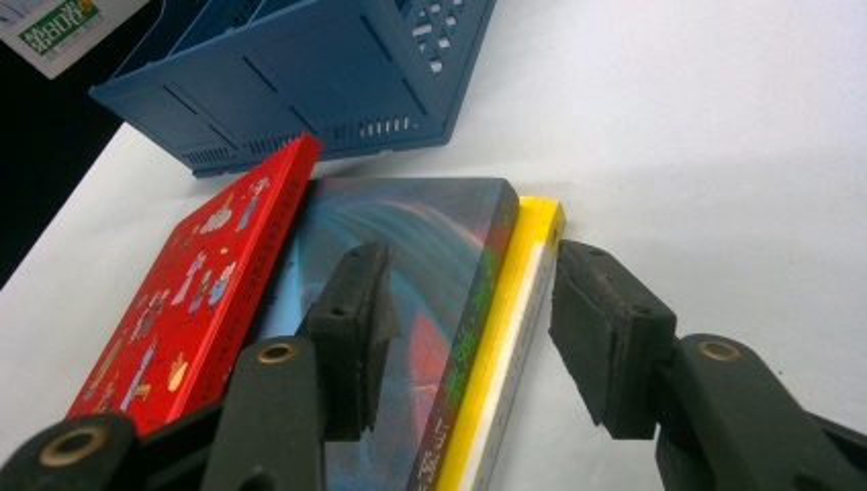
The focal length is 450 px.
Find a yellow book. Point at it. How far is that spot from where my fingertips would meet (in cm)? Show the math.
Where the fingertips would meet: at (468, 272), depth ≈ 11.2 cm
Yellow book: at (530, 252), depth ≈ 17.2 cm
Forward = object depth − fingertip depth = 17.2 − 11.2 = 6.0 cm
Right of the fingertips ≈ 2.9 cm
Down from the fingertips ≈ -0.4 cm
Total distance = √(forward² + right² + down²) = √(6.0² + 2.9² + (-0.4)²) = 6.7 cm
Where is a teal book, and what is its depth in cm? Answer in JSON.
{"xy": [440, 219], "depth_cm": 17.5}
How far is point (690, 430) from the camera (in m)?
0.063
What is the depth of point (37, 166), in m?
1.126
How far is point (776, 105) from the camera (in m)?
0.172
